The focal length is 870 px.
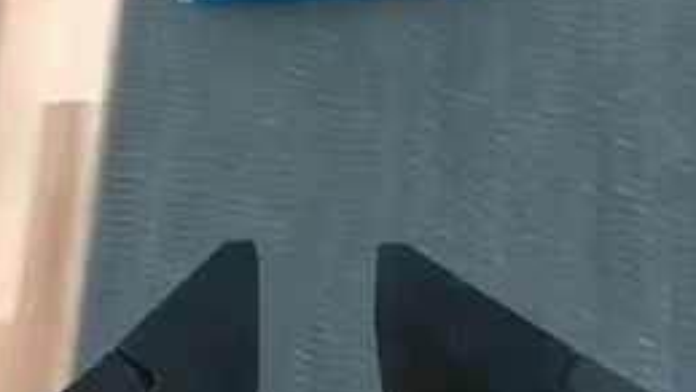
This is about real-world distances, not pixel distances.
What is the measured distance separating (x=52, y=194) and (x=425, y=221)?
0.181 m

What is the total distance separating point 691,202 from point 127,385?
13.64 inches

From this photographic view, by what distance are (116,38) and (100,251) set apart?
108 mm

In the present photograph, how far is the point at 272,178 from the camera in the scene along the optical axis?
404 mm

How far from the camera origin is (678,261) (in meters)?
0.373

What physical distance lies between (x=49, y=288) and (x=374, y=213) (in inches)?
6.27

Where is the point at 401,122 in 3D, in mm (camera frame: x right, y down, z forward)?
(23, -34, 401)

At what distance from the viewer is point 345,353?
38.4 cm

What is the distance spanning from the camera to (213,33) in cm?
42.3

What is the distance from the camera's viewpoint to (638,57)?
0.392 m

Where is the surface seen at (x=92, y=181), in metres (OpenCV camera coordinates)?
(-0.125, -0.007, 0.418)

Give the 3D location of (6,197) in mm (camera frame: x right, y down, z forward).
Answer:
(-171, 1, 423)

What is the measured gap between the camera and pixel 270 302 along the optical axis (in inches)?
15.47

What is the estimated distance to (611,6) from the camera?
0.398 m

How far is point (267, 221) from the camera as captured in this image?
401mm

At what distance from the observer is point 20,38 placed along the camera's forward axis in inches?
17.33
